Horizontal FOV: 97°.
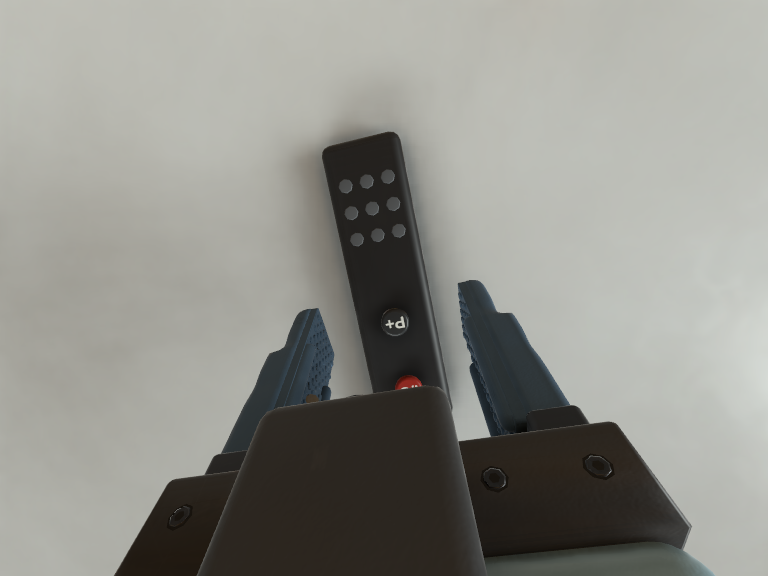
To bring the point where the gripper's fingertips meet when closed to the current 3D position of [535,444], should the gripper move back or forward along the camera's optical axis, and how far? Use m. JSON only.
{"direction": "back", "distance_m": 0.093}

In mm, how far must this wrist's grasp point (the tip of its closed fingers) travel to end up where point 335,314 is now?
69

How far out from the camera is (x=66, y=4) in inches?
8.20

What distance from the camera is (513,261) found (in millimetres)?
204

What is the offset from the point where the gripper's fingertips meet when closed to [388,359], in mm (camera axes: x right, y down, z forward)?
(-1, 27, 41)

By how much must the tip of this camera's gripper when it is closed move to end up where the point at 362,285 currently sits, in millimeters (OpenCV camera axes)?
(-16, -17, 37)

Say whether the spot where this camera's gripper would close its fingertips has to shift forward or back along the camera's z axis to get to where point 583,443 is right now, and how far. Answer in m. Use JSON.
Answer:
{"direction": "back", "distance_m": 0.094}

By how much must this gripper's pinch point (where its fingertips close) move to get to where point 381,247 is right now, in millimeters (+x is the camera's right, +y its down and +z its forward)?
(-5, -38, 34)

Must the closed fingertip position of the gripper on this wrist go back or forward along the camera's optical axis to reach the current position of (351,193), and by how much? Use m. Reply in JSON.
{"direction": "forward", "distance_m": 0.032}

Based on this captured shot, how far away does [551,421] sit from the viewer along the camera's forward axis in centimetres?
7.8

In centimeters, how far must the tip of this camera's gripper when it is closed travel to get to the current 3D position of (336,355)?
7.7

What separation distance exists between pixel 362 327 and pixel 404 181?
8.6 cm

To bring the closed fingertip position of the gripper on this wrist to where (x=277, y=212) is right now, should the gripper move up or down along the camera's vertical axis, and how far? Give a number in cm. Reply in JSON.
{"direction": "up", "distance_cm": 6.2}

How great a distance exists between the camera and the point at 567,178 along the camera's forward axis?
0.197 m

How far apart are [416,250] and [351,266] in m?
0.038

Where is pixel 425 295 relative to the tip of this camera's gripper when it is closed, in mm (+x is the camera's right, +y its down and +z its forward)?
(20, -11, 36)

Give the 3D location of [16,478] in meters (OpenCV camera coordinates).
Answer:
(-0.269, 0.140, 0.249)

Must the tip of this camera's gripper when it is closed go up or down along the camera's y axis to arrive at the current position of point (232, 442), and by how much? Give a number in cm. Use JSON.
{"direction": "down", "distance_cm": 2.7}

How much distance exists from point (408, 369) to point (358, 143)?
131 millimetres

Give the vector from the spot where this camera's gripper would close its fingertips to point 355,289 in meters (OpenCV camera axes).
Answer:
(-0.020, -0.014, 0.039)
